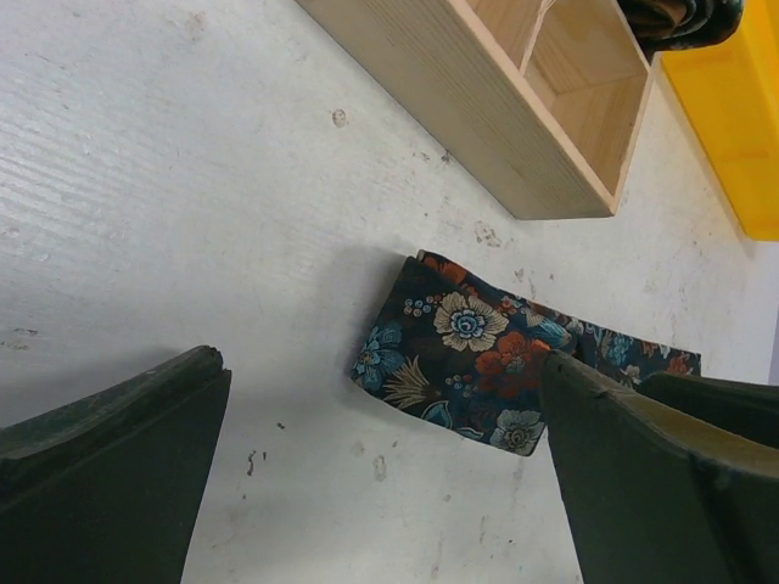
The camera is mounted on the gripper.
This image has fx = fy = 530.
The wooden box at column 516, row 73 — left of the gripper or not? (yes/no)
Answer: no
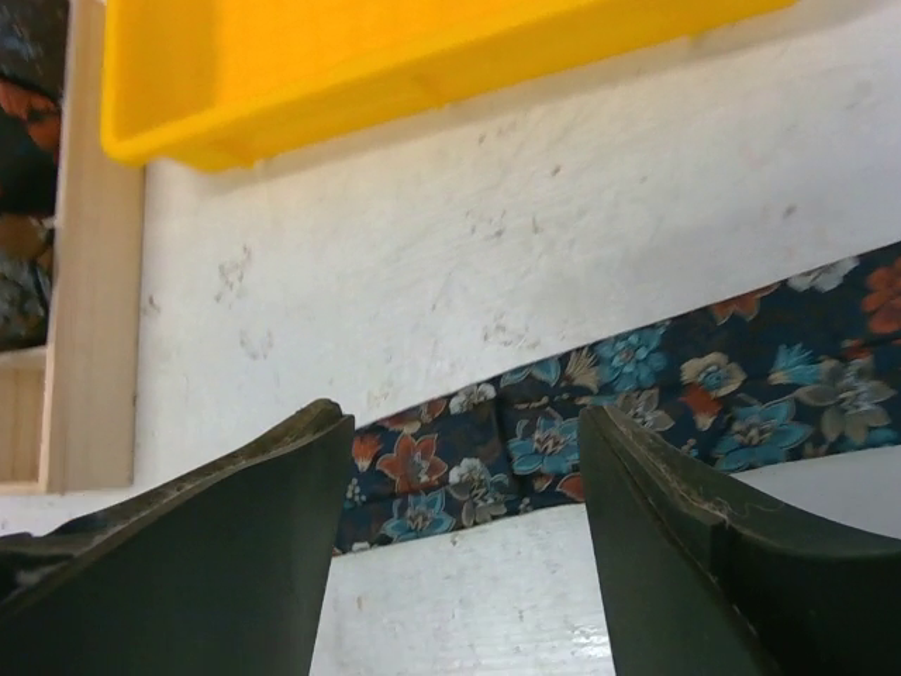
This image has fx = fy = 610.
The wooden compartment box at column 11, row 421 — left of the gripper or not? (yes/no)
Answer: yes
